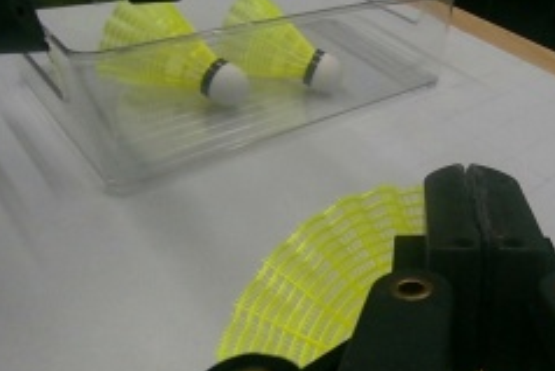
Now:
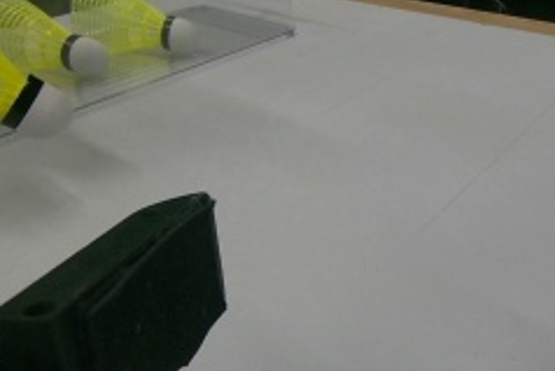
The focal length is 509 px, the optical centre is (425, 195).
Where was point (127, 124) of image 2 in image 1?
[260, 185]
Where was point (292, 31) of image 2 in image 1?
[435, 81]
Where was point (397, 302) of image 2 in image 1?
out of view
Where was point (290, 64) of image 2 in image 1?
[433, 127]
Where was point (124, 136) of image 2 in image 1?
[259, 205]
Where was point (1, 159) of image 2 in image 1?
[122, 211]
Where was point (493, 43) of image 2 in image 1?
out of view
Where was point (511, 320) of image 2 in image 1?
out of view
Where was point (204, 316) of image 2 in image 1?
on the gripper
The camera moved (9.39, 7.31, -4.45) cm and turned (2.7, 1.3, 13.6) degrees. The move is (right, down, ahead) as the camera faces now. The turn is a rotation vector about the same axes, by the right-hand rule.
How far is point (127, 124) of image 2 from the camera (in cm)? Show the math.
Same point in image 1: (260, 185)
Lens distortion: small
Corrected for the turn = (260, 185) rotated by (-2.7, -1.3, -13.6) degrees = (252, 250)
Shift in y = 250 - 124 = 126 px
Pixels from centre = 250 - 195 = 55 px
Depth = (focal length * move down - pixels from centre * move ahead) / shift = (509 * 7.31 - 55 * (-4.45)) / 126 = (3720.79 - (-244.75)) / 126 = 3965.54 / 126 = 31.5 cm
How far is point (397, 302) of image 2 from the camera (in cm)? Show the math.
Same point in image 1: out of view, so can't triangulate
Estimated depth ~ 19.4 cm
